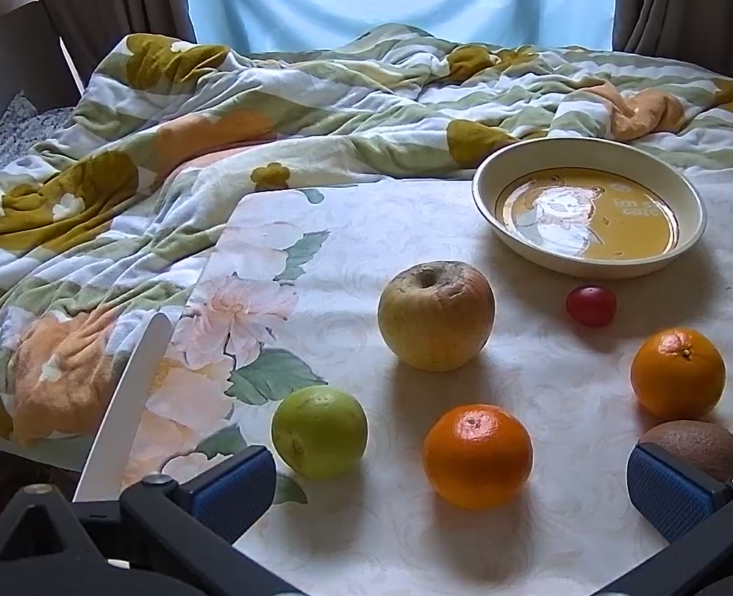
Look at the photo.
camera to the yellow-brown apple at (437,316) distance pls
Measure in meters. The camera is 0.305 m from the yellow-brown apple at (437,316).
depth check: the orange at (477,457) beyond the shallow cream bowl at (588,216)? no
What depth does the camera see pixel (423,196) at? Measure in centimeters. Depth: 49.1 cm.
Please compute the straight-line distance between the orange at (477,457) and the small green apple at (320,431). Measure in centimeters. It's about 8.0 cm.
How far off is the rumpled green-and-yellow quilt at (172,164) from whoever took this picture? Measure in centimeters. 96.3 cm.
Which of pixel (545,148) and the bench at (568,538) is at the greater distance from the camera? Pixel (545,148) is further away.
